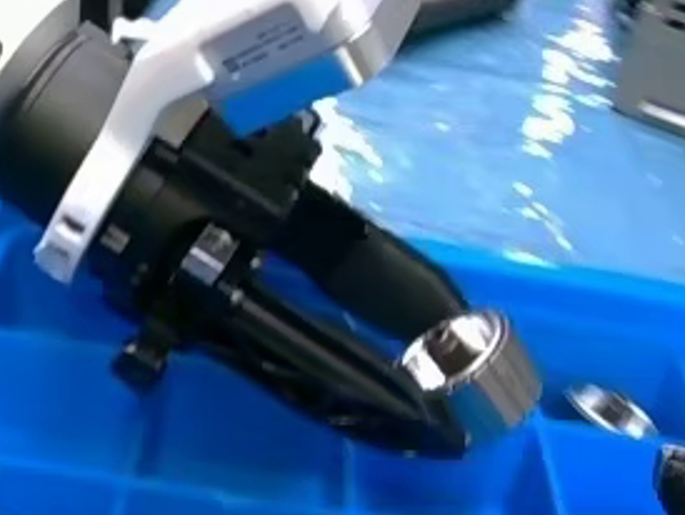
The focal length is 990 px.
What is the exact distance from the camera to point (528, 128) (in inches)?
24.47

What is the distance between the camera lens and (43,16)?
241mm

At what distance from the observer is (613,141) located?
0.633 m

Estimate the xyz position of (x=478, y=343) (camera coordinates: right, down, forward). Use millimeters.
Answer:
(34, 23, 259)

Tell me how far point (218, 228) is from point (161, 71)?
4.0 cm

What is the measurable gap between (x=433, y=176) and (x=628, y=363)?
21.3 cm

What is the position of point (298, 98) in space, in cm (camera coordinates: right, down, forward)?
(-1.0, -3.4, 22.2)

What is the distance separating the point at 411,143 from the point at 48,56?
33.6 centimetres

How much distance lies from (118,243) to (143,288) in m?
0.013

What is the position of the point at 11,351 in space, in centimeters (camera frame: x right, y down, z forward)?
(-9.5, 2.7, 27.2)

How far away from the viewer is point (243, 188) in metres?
0.238

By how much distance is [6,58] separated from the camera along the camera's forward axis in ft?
0.764

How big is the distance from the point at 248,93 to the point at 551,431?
0.453 ft

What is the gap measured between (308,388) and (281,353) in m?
0.013

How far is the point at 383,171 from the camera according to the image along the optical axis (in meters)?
0.526

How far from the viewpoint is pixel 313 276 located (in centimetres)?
27.7

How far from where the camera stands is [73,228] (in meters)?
0.233

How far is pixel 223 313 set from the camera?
0.241 m
